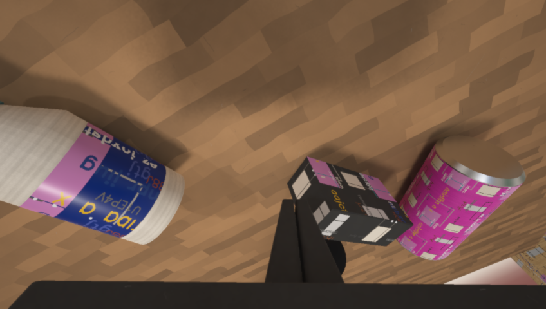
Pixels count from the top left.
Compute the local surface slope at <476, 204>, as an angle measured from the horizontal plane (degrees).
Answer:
27°
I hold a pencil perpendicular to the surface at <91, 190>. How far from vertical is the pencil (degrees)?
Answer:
33°
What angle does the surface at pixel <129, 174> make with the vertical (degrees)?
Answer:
23°
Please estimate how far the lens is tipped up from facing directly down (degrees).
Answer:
42°
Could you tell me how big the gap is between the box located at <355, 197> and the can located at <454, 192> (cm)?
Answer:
2.6 cm
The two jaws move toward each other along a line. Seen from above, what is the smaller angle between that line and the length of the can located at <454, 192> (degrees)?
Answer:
87°
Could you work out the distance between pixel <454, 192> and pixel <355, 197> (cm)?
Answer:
8.7 cm
